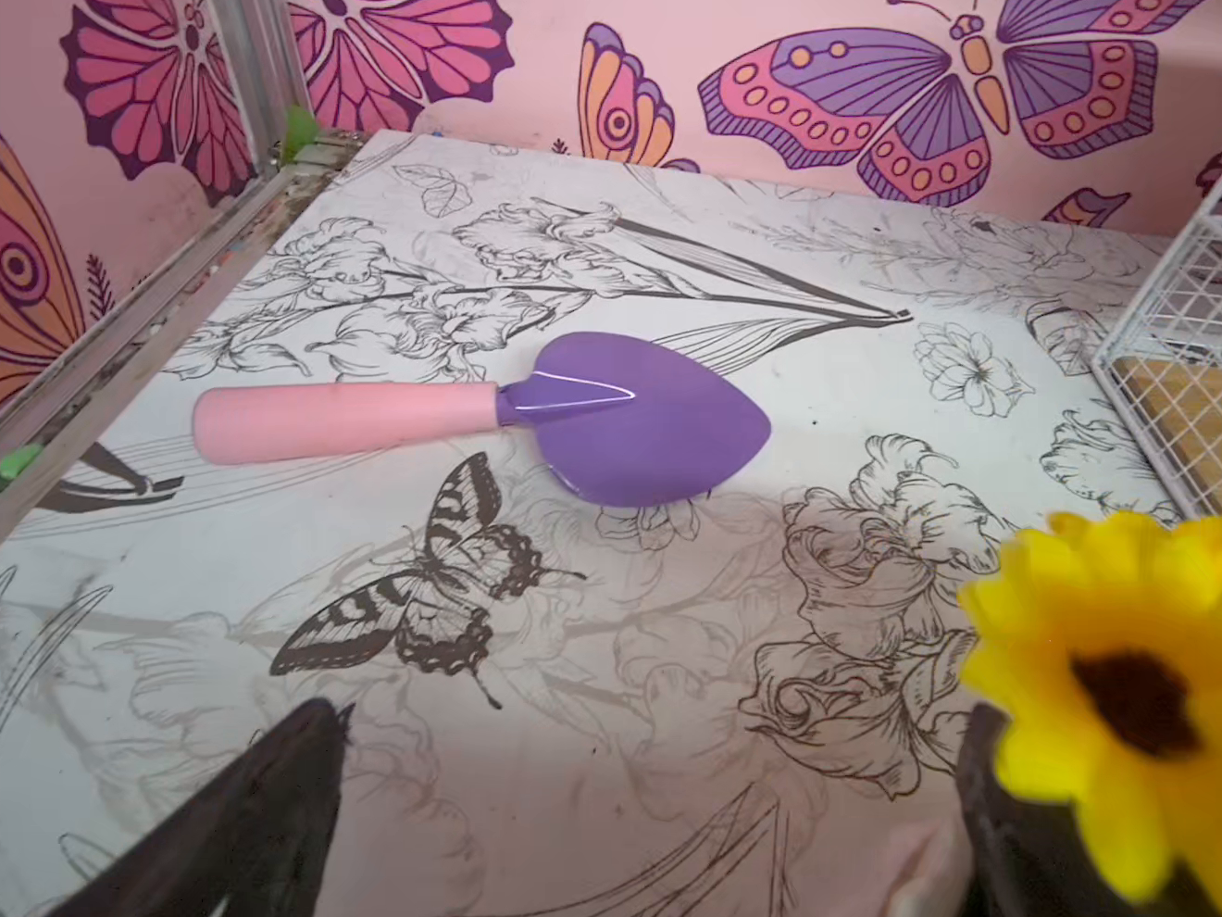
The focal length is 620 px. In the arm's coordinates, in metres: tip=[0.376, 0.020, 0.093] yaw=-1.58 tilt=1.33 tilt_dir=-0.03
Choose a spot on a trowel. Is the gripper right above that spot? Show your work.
Trowel: at (563, 414)
Where the gripper would land: (617, 892)
Offset right in the picture ≈ -0.027 m
Offset up in the picture ≈ 0.126 m
Picture right, in the arm's axes = (cos(yaw), sin(yaw)) = (cos(-1.58), sin(-1.58)) = (-0.009, -1.000)
Picture up, in the arm's axes = (-sin(yaw), cos(yaw)) = (1.000, -0.009)
Move = offset right × picture right + offset up × picture up = -0.027 × (-0.009, -1.000) + 0.126 × (1.000, -0.009) = (0.126, 0.026) m
Goal = tip + move = (0.376, 0.020) + (0.126, 0.026) = (0.502, 0.046) m
Distance to move = √(0.126² + 0.026²) = 0.129 m
Lined up (within 0.02 m)? 0.129 ≥ 0.02, so no
